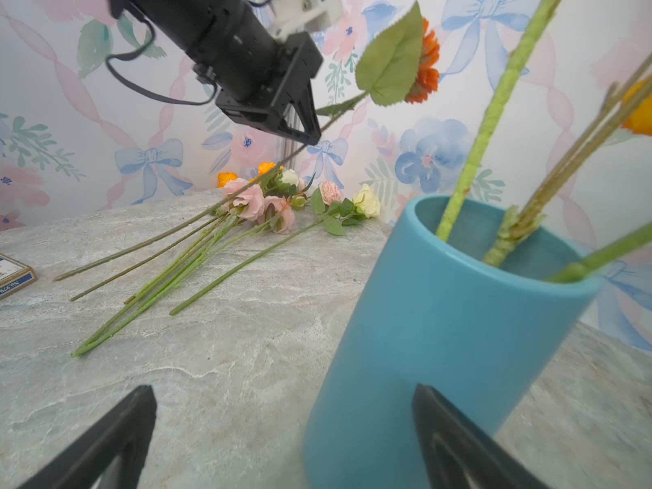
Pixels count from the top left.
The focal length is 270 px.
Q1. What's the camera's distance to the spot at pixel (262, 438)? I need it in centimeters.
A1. 23.5 cm.

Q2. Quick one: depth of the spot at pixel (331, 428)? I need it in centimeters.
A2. 17.5 cm.

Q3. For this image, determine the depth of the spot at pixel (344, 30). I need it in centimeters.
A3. 63.5 cm.

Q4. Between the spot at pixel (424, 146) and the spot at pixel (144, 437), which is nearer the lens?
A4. The spot at pixel (144, 437).

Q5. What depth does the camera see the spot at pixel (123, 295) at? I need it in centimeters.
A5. 32.1 cm.

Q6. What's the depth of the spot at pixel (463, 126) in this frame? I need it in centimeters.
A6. 54.0 cm.

